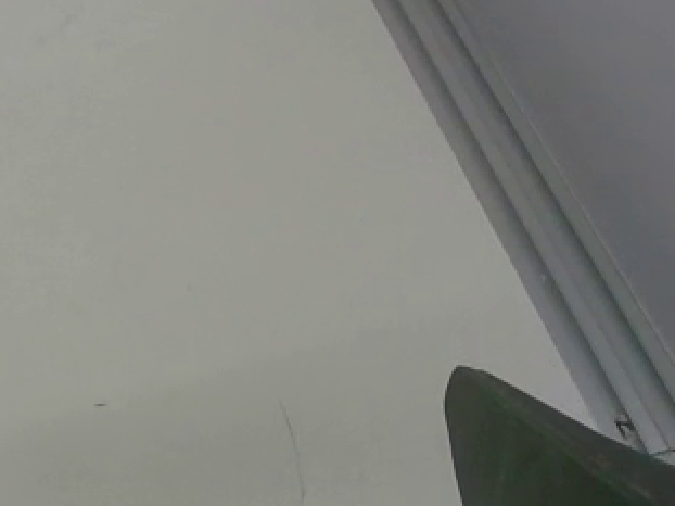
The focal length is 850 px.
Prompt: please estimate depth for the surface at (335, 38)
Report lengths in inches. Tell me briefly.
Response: Looks like 21.3 in.

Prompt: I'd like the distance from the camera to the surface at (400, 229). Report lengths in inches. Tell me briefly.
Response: 18.3 in, roughly.

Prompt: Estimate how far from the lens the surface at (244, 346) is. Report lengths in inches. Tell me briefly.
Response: Roughly 16.6 in from the viewpoint.

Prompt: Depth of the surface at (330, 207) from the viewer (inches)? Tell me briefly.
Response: 18.5 in, roughly.

